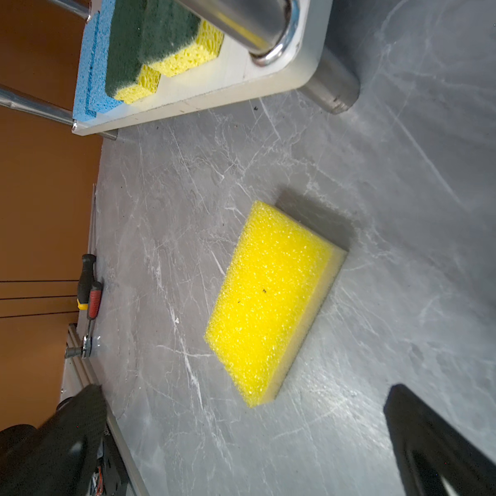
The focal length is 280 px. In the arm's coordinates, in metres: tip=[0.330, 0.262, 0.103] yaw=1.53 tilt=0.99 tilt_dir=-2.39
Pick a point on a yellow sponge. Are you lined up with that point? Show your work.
Yellow sponge: pixel (284, 267)
Going straight down, the gripper lands at: (363, 355)
Gap right in the picture ≈ -0.036 m
Gap up in the picture ≈ 0.047 m
Picture right, in the arm's axes = (cos(yaw), sin(yaw)) = (cos(1.53), sin(1.53)) = (0.041, 0.999)
Picture up, in the arm's axes = (-sin(yaw), cos(yaw)) = (-0.999, 0.041)
Move = gap right × picture right + gap up × picture up = -0.036 × (0.041, 0.999) + 0.047 × (-0.999, 0.041) = (-0.048, -0.034) m
New position = tip + move = (0.330, 0.262) + (-0.048, -0.034) = (0.282, 0.228) m
Distance to move = √((-0.048)² + (-0.034)²) = 0.059 m
Lined up (within 0.02 m)? 0.059 ≥ 0.02, so no
